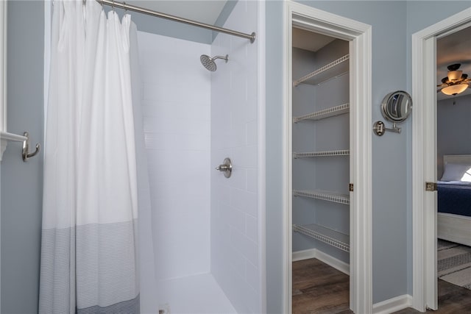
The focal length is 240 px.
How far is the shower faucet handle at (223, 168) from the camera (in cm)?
178.5
